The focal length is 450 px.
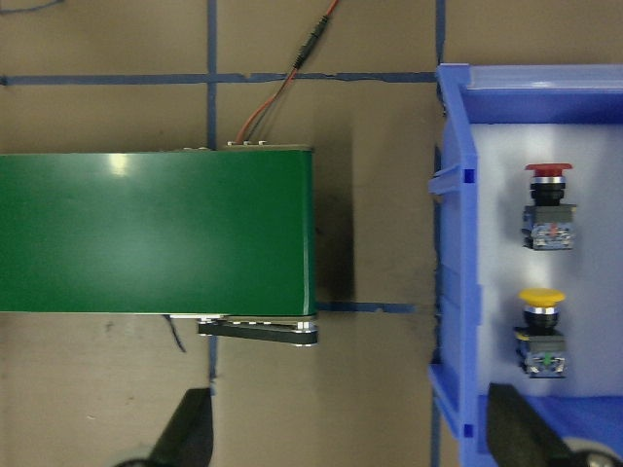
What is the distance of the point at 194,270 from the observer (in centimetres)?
41.1

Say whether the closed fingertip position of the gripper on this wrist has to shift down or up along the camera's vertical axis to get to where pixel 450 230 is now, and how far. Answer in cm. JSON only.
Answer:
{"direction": "up", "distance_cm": 6.0}

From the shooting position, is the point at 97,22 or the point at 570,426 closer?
the point at 570,426

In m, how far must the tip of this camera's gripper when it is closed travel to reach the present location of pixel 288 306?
0.246

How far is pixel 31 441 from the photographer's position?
50.6cm

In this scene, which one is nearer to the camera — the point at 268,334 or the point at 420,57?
the point at 268,334

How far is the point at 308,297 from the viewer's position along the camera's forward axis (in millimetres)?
402

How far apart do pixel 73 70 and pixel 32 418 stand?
390mm

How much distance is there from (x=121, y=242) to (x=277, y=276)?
0.149 m

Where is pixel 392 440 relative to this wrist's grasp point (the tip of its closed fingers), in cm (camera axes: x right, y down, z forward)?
(6.8, 16.0, 31.2)

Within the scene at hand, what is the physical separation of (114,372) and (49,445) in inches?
4.65

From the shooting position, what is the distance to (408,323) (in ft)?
1.522

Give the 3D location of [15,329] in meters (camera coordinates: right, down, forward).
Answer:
(-0.339, 0.111, 0.502)

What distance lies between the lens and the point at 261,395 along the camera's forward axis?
48.1 centimetres

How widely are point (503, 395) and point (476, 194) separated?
0.719 feet

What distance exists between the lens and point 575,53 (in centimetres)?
44.1

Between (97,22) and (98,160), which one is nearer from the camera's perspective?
(98,160)

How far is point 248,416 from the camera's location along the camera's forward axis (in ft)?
1.586

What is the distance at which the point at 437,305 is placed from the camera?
0.461 meters

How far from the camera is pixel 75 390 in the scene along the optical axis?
1.637 feet

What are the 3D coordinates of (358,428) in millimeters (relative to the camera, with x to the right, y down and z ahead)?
(44, 209, 474)

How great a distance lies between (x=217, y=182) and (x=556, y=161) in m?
0.324

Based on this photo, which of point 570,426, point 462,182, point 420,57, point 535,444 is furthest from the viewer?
point 420,57

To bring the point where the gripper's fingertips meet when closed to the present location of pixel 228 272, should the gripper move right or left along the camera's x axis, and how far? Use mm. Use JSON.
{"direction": "left", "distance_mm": 91}

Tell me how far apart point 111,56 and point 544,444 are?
51.6cm

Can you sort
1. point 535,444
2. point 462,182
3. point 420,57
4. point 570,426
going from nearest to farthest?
point 535,444 < point 462,182 < point 570,426 < point 420,57

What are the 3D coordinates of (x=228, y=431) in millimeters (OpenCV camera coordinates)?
(-96, 217, 486)
